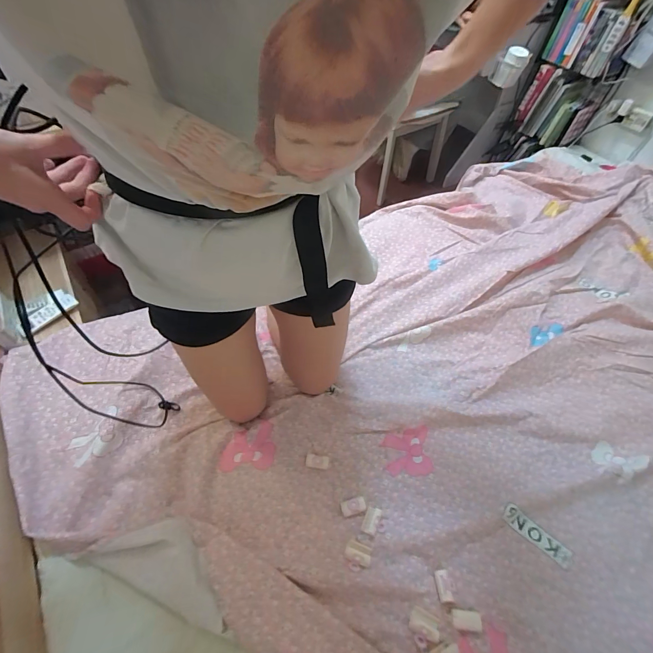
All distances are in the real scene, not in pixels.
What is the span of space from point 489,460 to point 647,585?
1.007 feet

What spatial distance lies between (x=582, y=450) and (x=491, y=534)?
28.5cm

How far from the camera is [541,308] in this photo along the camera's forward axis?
92.3cm

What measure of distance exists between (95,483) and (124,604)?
196 mm

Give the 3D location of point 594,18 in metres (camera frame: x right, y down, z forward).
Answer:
(1.130, -1.300, 1.431)

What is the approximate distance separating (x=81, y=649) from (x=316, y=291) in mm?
618

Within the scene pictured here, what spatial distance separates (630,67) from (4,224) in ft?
8.46

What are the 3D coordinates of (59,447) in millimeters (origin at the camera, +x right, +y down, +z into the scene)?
(-519, 235, 660)

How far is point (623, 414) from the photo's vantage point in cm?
75.5

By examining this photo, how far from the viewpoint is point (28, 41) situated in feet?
0.48

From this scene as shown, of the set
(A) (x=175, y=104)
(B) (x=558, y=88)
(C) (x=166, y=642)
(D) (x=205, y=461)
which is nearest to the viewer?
(A) (x=175, y=104)

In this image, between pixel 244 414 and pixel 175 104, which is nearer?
pixel 175 104

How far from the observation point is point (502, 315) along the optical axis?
35.57 inches

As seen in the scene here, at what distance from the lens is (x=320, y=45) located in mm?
188

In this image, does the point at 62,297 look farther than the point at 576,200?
No

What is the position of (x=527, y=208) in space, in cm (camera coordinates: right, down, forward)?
(69.6, -41.0, 117.7)

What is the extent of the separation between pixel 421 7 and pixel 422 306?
78.2 centimetres

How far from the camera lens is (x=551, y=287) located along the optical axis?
93.6 cm

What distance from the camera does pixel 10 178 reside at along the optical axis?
0.31 meters

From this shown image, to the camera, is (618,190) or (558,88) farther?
(558,88)

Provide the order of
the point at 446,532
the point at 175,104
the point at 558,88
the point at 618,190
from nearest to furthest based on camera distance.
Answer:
1. the point at 175,104
2. the point at 446,532
3. the point at 618,190
4. the point at 558,88

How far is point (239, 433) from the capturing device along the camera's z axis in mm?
723

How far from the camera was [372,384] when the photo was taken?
796mm
